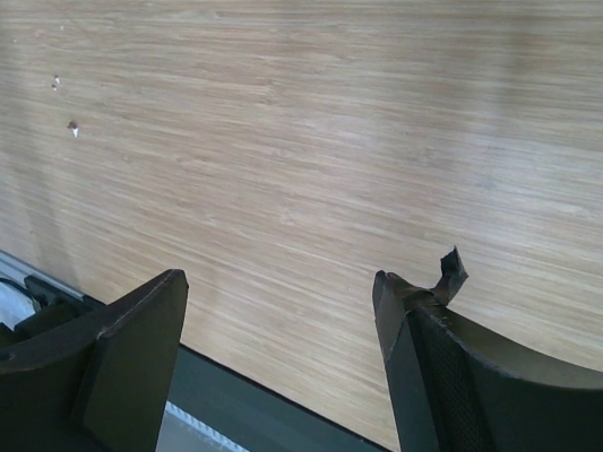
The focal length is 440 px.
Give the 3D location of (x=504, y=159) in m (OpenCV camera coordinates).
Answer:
(0.103, -0.034, 0.227)

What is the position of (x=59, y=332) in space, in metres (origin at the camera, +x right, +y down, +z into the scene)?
(-0.049, 0.022, 0.087)

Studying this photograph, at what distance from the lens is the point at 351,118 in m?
0.261

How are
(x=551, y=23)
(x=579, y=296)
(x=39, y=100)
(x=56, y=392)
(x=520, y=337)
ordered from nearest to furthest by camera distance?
(x=56, y=392), (x=551, y=23), (x=579, y=296), (x=520, y=337), (x=39, y=100)

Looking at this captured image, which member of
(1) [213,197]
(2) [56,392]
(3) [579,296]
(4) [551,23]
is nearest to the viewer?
(2) [56,392]

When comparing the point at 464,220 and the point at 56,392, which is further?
the point at 464,220

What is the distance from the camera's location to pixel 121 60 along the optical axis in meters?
0.340

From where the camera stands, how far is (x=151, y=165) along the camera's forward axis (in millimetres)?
375

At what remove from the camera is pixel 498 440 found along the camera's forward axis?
65 mm

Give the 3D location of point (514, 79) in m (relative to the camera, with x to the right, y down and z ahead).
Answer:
(0.100, -0.069, 0.210)

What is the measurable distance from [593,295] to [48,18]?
445 mm

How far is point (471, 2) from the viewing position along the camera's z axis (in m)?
0.205

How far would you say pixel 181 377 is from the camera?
1.633ft

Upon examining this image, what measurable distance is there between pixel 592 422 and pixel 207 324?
40.8cm

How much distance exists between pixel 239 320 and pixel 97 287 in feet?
0.738

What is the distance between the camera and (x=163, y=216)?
1.301ft

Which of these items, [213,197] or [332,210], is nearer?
[332,210]

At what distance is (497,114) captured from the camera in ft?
0.721

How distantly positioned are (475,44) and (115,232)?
1.230ft

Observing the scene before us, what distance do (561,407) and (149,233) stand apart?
407mm

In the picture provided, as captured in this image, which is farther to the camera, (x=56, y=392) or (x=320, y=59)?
(x=320, y=59)

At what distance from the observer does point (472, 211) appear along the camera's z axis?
0.811ft

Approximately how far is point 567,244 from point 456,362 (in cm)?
18.3
